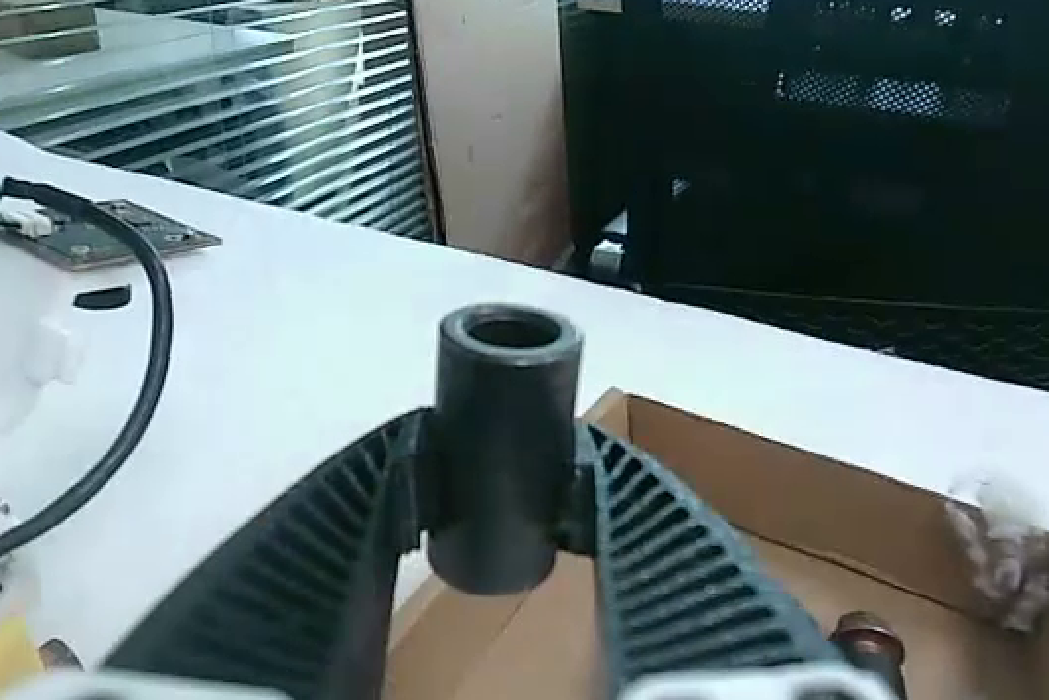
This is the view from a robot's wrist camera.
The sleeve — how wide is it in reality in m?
0.020 m
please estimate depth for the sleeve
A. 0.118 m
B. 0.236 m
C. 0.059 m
A. 0.118 m
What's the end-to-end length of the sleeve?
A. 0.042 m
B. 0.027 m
A. 0.042 m
